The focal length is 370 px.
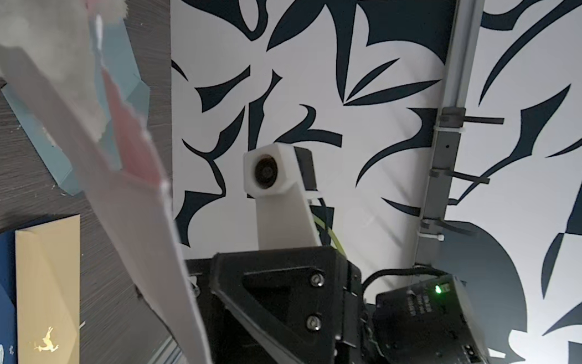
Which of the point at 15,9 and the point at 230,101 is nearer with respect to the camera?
the point at 15,9

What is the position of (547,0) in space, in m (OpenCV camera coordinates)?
(0.333, -0.224, 0.618)

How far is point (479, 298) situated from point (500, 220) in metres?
0.128

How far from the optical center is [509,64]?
634 mm

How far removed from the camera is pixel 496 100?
643 millimetres

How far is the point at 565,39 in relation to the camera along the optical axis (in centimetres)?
62.2

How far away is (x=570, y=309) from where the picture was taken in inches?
26.46

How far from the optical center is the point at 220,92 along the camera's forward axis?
27.24 inches

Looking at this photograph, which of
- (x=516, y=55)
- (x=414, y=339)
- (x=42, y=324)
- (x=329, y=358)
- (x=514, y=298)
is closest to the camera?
(x=329, y=358)

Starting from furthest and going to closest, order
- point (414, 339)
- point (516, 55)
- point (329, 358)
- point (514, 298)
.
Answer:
1. point (514, 298)
2. point (516, 55)
3. point (414, 339)
4. point (329, 358)

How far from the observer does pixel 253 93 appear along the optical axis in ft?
2.250

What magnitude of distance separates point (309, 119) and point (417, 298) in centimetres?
45.6

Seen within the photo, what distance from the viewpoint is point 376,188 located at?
0.684 m

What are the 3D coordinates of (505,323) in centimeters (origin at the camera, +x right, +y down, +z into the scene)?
(34.5, 22.6, 68.8)

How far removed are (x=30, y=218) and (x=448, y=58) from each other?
601 millimetres

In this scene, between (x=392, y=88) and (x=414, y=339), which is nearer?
(x=414, y=339)

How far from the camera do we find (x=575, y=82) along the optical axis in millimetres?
628

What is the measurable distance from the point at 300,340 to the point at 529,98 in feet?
1.952

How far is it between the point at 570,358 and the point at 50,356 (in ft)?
2.554

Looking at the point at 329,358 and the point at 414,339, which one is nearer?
the point at 329,358

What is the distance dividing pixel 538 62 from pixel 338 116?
272mm

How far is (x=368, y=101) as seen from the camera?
66.5 centimetres

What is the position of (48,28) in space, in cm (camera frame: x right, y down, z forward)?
(-14.2, -8.5, 20.3)
